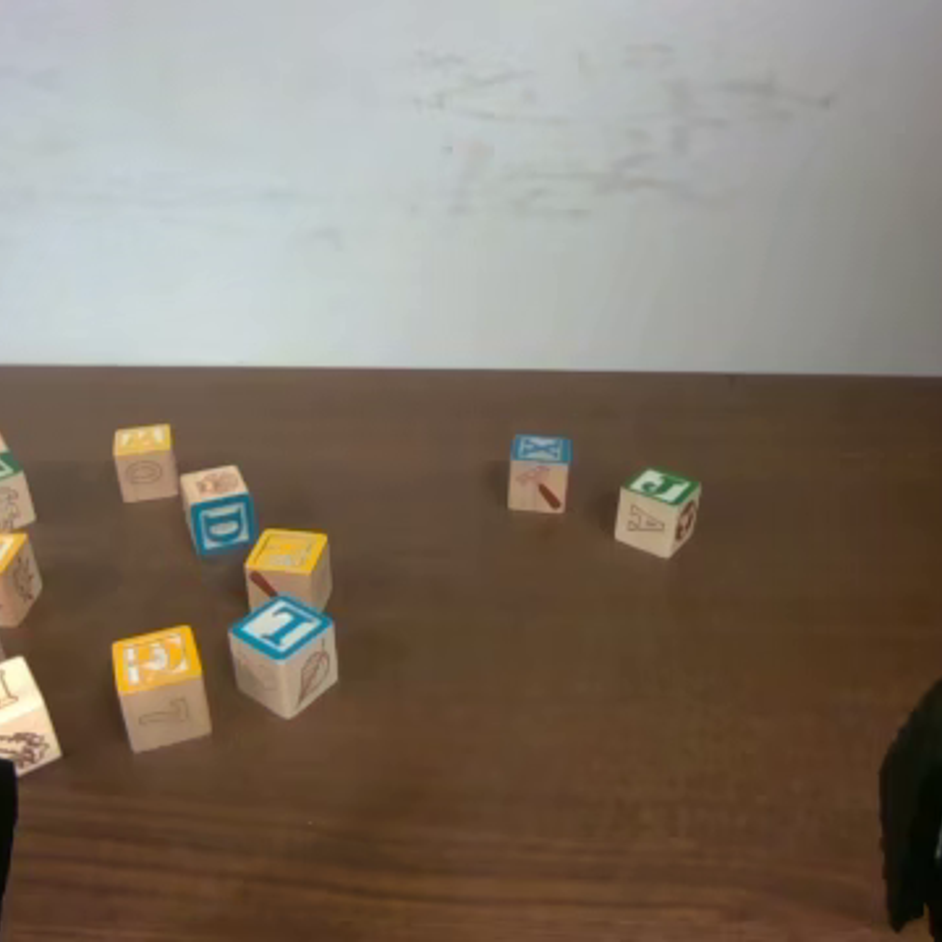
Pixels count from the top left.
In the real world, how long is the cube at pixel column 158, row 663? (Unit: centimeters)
4.2 centimeters
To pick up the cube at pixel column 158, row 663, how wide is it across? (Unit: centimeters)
2.9 centimeters
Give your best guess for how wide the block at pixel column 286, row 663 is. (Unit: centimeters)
4.4 centimeters
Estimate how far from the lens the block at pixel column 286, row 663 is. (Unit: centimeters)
31.9 centimeters
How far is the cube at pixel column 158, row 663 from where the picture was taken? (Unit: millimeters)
317 millimeters
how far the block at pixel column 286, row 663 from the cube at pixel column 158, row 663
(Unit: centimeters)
4.8 centimeters
